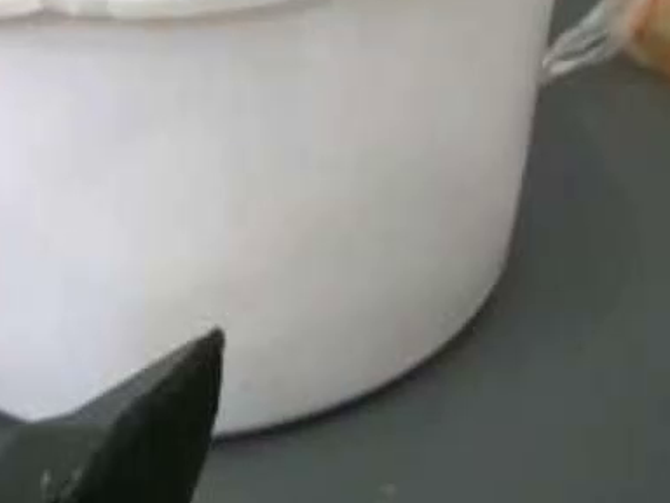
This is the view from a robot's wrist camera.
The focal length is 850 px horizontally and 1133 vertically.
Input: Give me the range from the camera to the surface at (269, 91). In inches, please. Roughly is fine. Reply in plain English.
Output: The distance between the lens and the surface at (269, 91) is 7 in.
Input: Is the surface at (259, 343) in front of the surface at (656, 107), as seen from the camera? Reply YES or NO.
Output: YES
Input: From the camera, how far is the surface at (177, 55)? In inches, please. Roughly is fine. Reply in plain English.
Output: The distance from the camera to the surface at (177, 55) comes out to 6 in.
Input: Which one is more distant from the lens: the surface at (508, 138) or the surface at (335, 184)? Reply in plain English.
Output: For the surface at (508, 138) versus the surface at (335, 184), the deeper object is the surface at (508, 138).
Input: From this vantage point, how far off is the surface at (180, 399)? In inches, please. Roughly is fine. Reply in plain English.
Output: Seen from the camera, the surface at (180, 399) lies at a depth of 5 in.
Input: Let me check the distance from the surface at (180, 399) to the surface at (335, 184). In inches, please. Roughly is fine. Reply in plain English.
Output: In the real scene, the surface at (180, 399) and the surface at (335, 184) are separated by 3 in, point to point.
